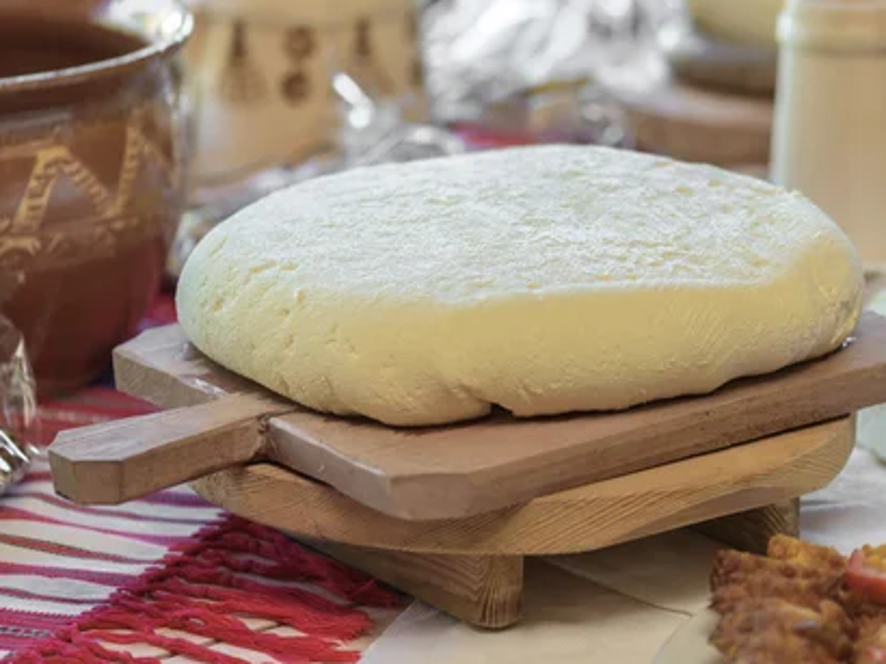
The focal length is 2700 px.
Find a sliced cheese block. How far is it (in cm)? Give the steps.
Position in the image: (521, 282)
Edges: (178, 301), (858, 269)
Span in the image = sqrt((858 - 178)^2 + (301 - 269)^2) = 681 px
Real span: about 29.5 cm
Distance from the camera = focal length * real span / span in the image = 2700 * 29.5 / 681 = 117.0 cm
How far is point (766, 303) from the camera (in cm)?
116.1
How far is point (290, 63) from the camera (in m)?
1.650
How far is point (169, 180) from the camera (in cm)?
139.6
